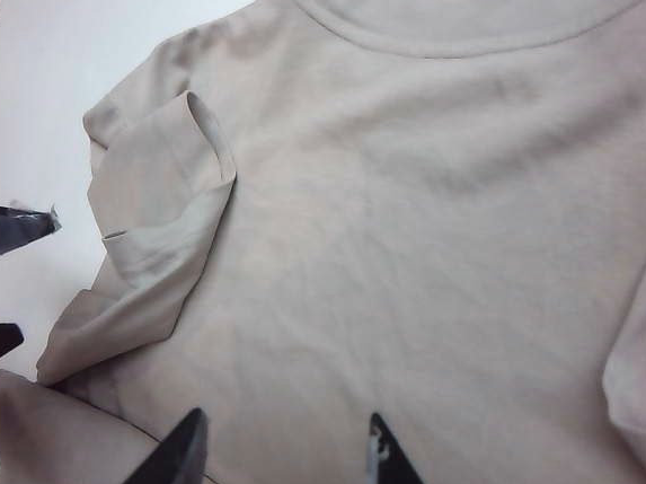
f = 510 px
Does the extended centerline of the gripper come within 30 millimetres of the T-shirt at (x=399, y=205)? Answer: Nope.
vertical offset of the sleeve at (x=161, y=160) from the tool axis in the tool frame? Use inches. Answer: Down by 1.8 inches.
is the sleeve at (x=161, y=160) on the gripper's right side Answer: Nope.
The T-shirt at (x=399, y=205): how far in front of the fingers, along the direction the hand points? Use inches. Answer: Roughly 5.3 inches.
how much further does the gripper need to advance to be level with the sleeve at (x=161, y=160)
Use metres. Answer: Roughly 0.215 metres.
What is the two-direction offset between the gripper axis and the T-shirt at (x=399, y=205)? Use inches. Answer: Right by 1.4 inches, then down by 1.1 inches.
